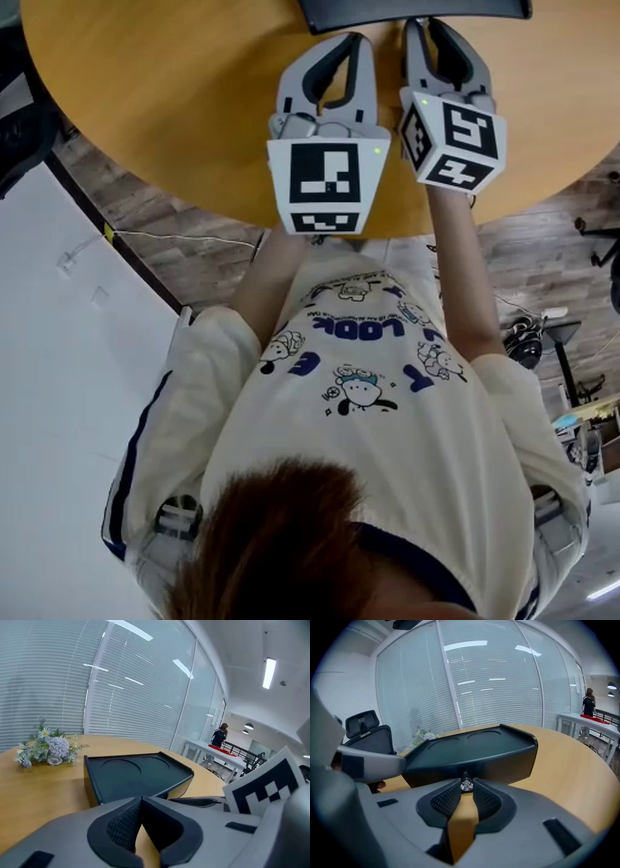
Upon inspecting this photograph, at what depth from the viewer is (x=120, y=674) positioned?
0.599m

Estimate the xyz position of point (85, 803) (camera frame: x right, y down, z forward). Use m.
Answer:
(-0.128, 0.113, 0.130)

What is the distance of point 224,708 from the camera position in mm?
3207

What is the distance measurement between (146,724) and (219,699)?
251.5 centimetres

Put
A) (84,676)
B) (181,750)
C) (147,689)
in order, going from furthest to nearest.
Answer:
(181,750) > (147,689) > (84,676)

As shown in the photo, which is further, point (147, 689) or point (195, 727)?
point (195, 727)

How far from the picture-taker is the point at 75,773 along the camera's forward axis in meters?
0.190

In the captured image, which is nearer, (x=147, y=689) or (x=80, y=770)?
(x=80, y=770)

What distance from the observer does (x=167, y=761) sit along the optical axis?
0.277 meters

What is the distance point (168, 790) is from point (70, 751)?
293mm

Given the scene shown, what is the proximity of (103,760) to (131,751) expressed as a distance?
0.912ft

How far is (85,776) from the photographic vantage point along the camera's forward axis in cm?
14.3

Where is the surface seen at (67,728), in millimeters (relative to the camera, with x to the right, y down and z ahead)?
(-570, -116, 468)

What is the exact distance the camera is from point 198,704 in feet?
5.099

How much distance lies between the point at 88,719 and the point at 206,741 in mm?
2850

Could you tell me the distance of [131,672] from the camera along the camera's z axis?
2.114ft

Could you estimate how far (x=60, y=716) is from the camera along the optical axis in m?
0.414

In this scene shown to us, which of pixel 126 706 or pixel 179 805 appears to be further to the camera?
pixel 126 706

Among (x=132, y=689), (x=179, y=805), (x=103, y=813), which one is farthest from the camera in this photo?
(x=132, y=689)

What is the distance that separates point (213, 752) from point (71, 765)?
1600mm

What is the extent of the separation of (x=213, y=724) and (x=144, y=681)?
2516mm

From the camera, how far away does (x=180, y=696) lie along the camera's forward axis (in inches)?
44.98

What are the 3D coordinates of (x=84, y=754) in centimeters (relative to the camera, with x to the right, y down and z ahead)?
(-26.3, 3.6, 29.7)
